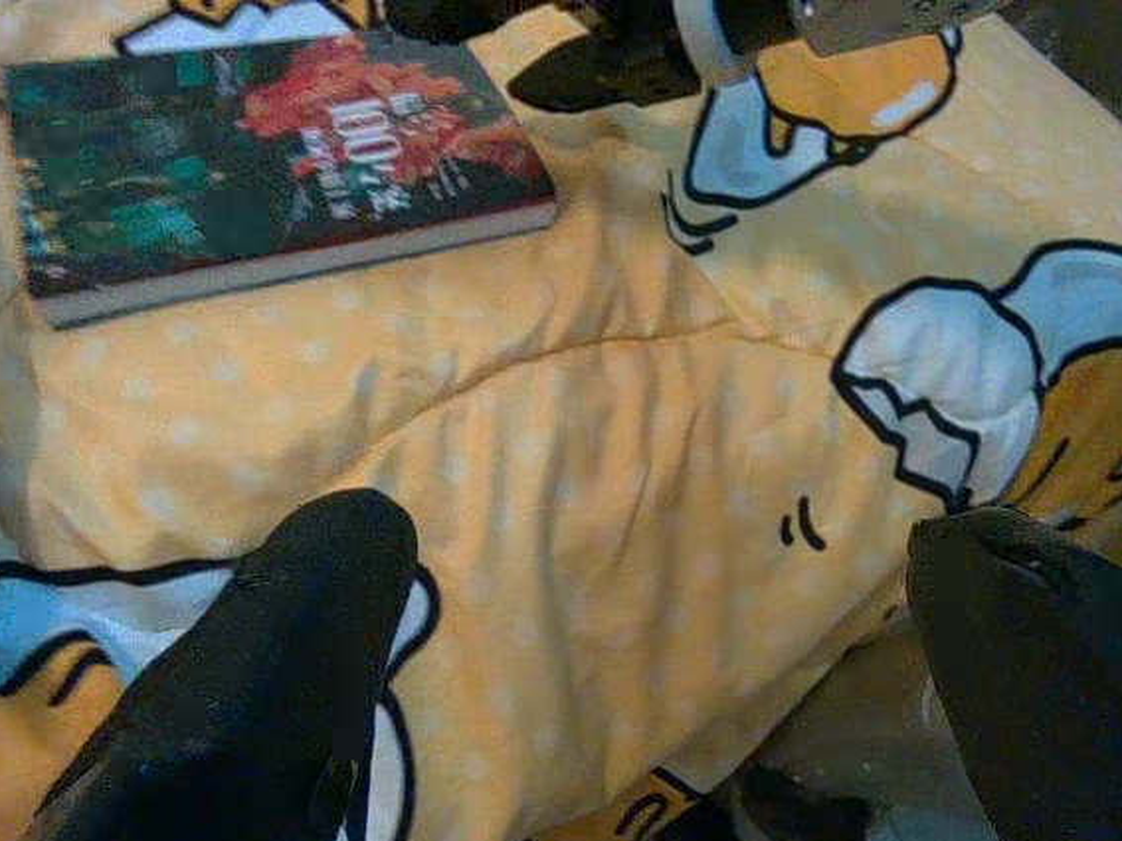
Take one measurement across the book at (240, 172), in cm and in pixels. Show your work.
Actual size: about 20.4 cm
Edge pixels: (21, 197), (528, 141)
Size in pixels = sqrt((528 - 21)^2 + (197 - 141)^2) = 510 px
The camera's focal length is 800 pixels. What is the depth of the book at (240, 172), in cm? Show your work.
Depth = focal length * actual size / size in pixels = 800 * 20.4 / 510 = 32.0 cm
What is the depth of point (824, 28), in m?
0.246
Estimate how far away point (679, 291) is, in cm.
34.1
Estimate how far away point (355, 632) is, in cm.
8.2
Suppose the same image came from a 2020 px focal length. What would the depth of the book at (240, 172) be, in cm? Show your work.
Depth = focal length * actual size / size in pixels = 2020 * 20.4 / 510 = 80.8 cm
